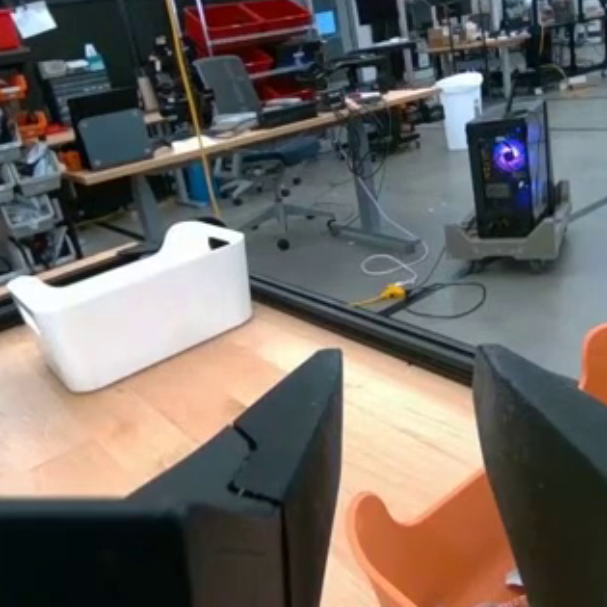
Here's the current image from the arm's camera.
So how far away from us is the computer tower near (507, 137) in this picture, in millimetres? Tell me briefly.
The computer tower near (507, 137) has a depth from the camera of 2582 millimetres.
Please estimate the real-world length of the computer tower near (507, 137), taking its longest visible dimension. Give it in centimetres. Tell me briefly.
In real life, the computer tower near (507, 137) is about 54.0 centimetres long.
